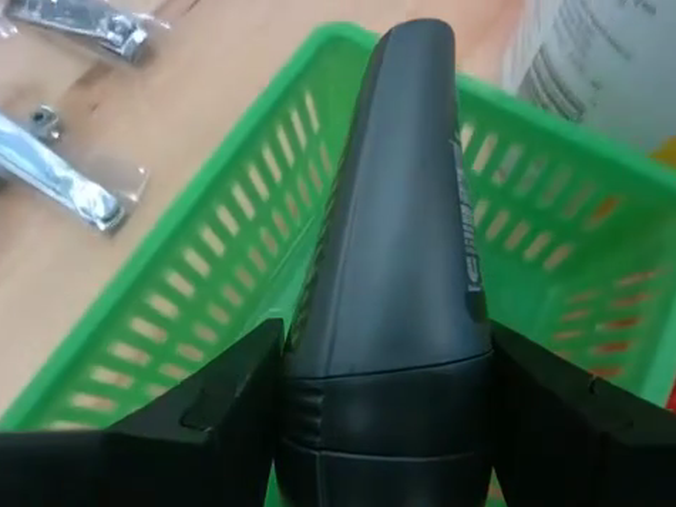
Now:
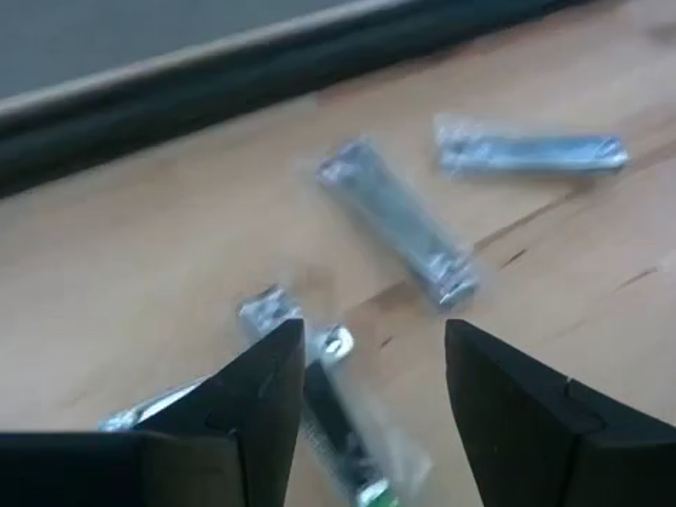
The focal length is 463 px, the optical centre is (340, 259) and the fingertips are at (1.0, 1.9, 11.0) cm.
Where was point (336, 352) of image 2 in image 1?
[45, 124]
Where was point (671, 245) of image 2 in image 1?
out of view
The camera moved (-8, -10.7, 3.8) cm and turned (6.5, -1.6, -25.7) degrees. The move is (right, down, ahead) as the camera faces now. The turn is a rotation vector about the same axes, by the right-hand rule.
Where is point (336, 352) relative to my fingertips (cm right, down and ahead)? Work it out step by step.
Same point in image 1: (45, 124)
Lens distortion: small
With the camera's turn undone = (45, 124) rotated by (-6.5, 1.6, 25.7) degrees = (145, 75)
Disparity in y = 75 − 352 = -277 px
Pixels from centre = 75 − 259 = -184 px
Depth = (focal length × move down − pixels from centre × move ahead) / disparity = (463 × (-10.7) − (-184) × 3.8) / (-277) = (-4954.1 − (-699.2)) / (-277) = -4254.9 / (-277) = 15.4 cm
Right of the camera = (x − centre x) × depth / focal length = (336 − 340) × 15.4 / 463 = -0.1 cm
Down from the camera = (y − centre y) × depth / focal length = (352 − 259) × 15.4 / 463 = 3.1 cm
From the fingertips = (right, down, depth) − fingertips = (-0.1, 3.1, 15.4) − (1.0, 1.9, 11.0) = (-1.1, 1.2, 4.4) cm
Between the fingers? no
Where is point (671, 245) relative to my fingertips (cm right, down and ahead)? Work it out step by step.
Same point in image 1: out of view, so can't triangulate
Depth by eye ≈ 19.7 cm
Right of the camera ≈ 14.3 cm
Down from the camera ≈ -0.6 cm
From the fingertips = (right, down, depth) − fingertips = (14.3, -0.6, 19.7) − (1.0, 1.9, 11.0) = (13.3, -2.5, 8.7) cm
Between the fingers? no
